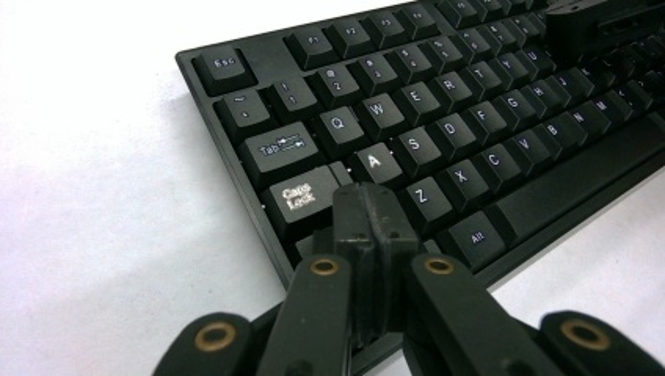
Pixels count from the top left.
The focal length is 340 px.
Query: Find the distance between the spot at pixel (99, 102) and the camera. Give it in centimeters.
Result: 13.3 centimeters or so.
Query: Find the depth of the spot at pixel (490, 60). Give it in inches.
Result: I'd say 6.5 inches.
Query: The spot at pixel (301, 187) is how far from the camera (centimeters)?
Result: Close to 11.1 centimeters.
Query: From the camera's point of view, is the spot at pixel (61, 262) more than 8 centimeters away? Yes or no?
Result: yes
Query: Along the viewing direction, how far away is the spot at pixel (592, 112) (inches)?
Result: I'd estimate 6.2 inches.
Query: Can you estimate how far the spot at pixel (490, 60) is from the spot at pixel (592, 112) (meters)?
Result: I get 0.053 meters.
